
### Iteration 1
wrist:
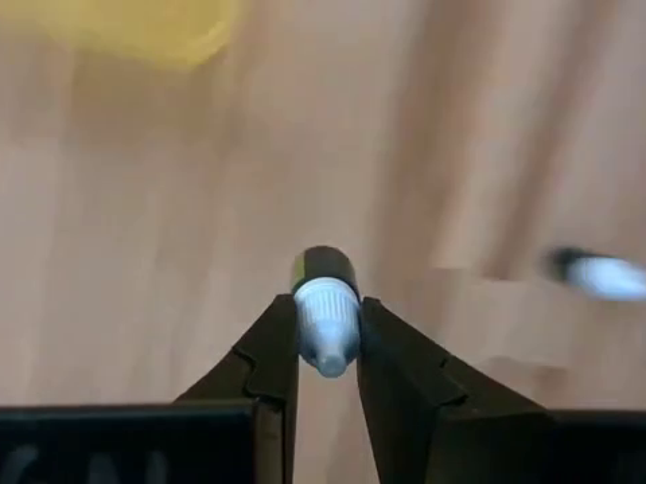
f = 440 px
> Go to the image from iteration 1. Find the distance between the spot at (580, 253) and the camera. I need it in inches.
9.1 inches

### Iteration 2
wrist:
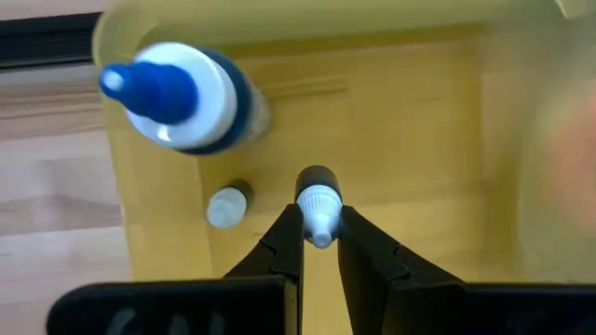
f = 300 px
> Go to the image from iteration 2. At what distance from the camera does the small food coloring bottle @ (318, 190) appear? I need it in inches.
4.3 inches

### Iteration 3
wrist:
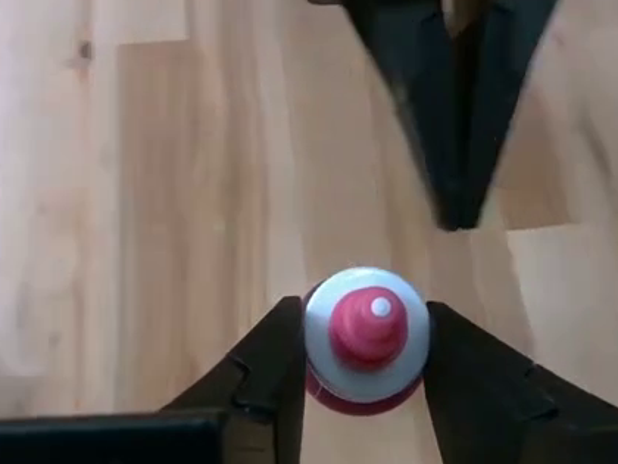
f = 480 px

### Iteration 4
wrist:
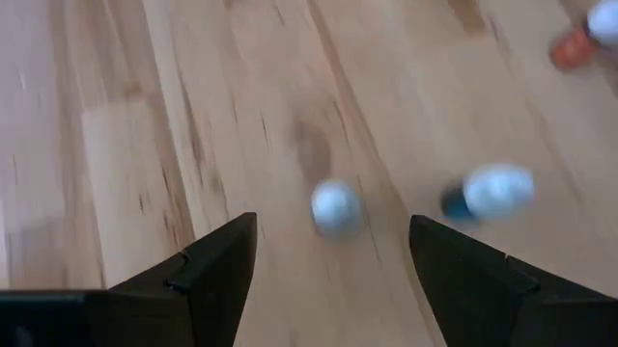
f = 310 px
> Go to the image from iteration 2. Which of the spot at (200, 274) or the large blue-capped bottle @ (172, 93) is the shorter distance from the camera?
the large blue-capped bottle @ (172, 93)
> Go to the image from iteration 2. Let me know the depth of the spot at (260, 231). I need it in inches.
7.1 inches
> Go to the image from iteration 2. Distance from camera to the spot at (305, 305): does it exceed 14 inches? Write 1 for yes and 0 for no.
0
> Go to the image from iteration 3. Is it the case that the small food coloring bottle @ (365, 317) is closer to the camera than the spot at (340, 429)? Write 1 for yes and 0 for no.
1
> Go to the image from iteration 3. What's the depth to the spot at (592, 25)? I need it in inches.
9.2 inches
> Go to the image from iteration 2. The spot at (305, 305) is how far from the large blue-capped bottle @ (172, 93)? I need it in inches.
6.3 inches
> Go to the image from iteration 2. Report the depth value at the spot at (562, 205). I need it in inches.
5.6 inches
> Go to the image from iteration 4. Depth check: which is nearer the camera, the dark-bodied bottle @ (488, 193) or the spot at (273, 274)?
the dark-bodied bottle @ (488, 193)
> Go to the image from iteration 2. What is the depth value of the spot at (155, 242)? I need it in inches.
7.1 inches
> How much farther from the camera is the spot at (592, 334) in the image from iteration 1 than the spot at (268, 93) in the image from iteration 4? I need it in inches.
3.2 inches
